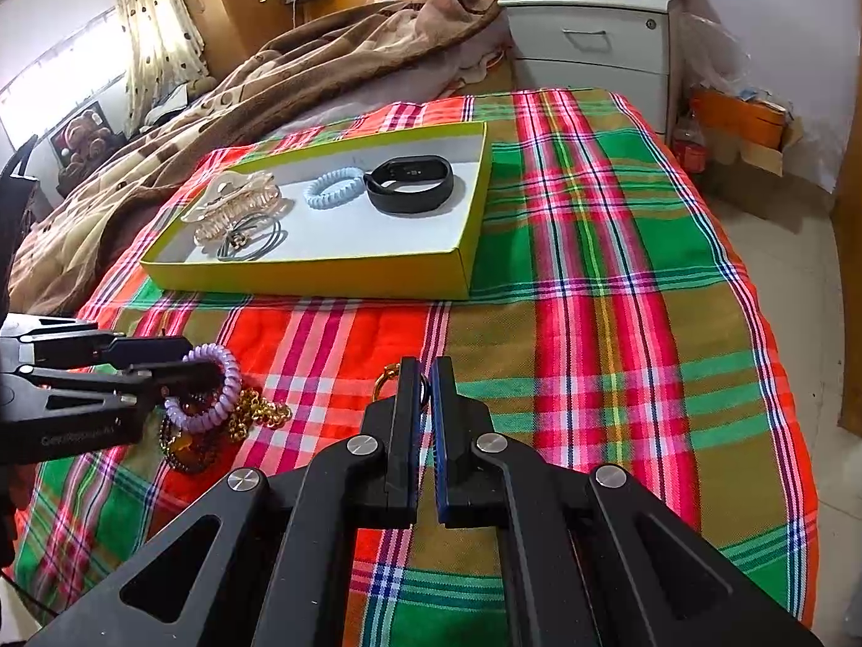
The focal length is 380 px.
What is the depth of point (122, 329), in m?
0.254
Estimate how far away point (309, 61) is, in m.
0.988
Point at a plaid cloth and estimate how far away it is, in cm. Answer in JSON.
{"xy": [611, 331], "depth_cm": 15.9}
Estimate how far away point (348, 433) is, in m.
0.157
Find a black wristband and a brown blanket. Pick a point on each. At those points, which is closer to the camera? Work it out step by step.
Black wristband: pixel (405, 169), depth ~ 28.1 cm
Brown blanket: pixel (250, 107), depth ~ 60.5 cm
Compare the depths: 28.1 < 60.5
Answer: black wristband
